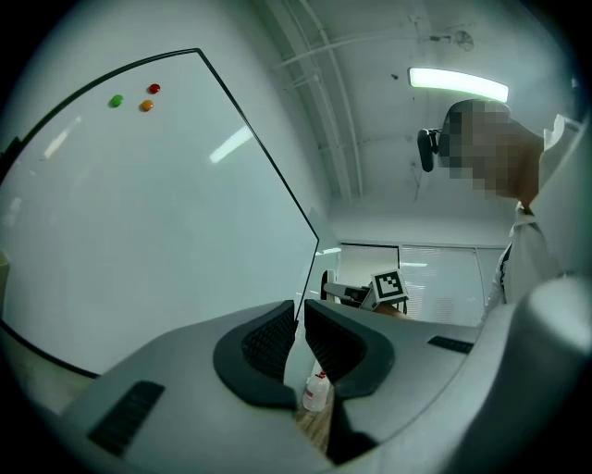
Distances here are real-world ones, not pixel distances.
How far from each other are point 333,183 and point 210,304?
2776 mm

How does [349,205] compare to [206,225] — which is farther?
[349,205]

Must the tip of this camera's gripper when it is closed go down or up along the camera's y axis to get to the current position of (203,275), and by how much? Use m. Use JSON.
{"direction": "down", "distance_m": 0.057}

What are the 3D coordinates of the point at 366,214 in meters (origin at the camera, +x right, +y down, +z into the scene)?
(1.276, -0.389, 2.372)

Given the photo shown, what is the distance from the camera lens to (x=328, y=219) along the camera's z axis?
2.628 metres

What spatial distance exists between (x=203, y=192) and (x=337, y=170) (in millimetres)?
2401

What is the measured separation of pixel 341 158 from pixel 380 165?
2.650 ft

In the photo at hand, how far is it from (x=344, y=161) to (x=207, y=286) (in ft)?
7.616

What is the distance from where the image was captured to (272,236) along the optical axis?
59.2cm

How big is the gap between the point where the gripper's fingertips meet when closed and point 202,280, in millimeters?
358

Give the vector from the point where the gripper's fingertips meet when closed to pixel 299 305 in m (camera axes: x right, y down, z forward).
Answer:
(0.008, 0.375, 0.687)

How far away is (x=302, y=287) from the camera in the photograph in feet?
2.753

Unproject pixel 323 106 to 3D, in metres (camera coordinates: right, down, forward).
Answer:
(0.336, -1.624, 1.374)

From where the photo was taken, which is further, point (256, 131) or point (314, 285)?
point (314, 285)

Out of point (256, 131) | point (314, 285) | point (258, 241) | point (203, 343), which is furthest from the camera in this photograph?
point (314, 285)

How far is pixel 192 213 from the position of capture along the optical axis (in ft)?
1.034

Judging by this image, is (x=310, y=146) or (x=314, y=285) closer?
(x=314, y=285)

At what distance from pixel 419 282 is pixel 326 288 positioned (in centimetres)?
206.7

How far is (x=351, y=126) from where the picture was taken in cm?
153.1

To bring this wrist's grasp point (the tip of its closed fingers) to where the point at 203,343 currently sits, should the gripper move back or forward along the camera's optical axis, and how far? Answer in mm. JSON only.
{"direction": "back", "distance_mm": 61}

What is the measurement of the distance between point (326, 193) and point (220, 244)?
95.95 inches

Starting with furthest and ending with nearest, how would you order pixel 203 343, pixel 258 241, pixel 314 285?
pixel 314 285 → pixel 258 241 → pixel 203 343

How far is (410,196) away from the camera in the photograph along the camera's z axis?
2141 mm

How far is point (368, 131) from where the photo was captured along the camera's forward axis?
5.450 ft

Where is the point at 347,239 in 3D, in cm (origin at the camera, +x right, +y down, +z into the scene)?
(83.9, 6.1, 223.1)

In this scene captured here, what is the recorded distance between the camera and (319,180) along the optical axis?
218.4 centimetres

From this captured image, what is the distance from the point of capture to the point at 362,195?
101.76 inches
